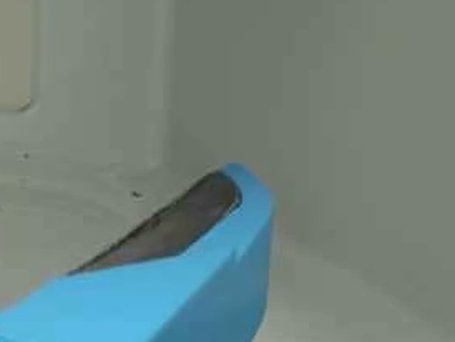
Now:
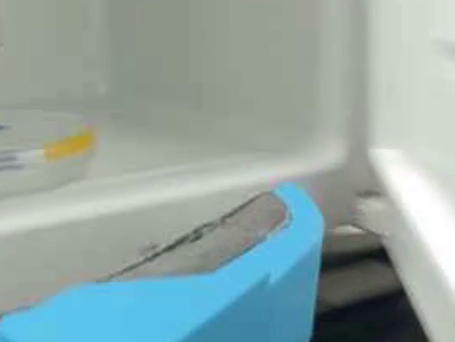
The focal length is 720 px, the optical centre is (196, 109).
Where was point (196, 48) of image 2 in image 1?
[297, 155]
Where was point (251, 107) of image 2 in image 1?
[378, 264]
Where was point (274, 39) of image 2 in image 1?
[435, 186]
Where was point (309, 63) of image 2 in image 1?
out of view
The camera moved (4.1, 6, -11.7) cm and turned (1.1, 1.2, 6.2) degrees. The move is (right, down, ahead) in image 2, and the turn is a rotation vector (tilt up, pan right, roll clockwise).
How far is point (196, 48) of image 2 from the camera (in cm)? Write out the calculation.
In image 1: (297, 155)
Lens distortion: small
With the camera's turn undone = (297, 155) rotated by (-1.1, -1.2, -6.2) degrees = (287, 158)
Disparity in y = 158 − 48 = 110 px
Pixels from centre = 158 − 109 = 49 px
Depth = (focal length × move down − pixels from centre × move ahead) / disparity = (720 × 6 − 49 × (-11.7)) / 110 = (4320 − (-573.3)) / 110 = 4893.3 / 110 = 44.5 cm
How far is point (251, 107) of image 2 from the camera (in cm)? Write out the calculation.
In image 1: (378, 264)
Lens distortion: small
With the camera's turn undone = (378, 264) rotated by (-1.1, -1.2, -6.2) degrees = (379, 258)
Disparity in y = 258 − 107 = 151 px
Pixels from centre = 258 − 109 = 149 px
Depth = (focal length × move down − pixels from centre × move ahead) / disparity = (720 × 6 − 149 × (-11.7)) / 151 = (4320 − (-1743.3)) / 151 = 6063.3 / 151 = 40.2 cm
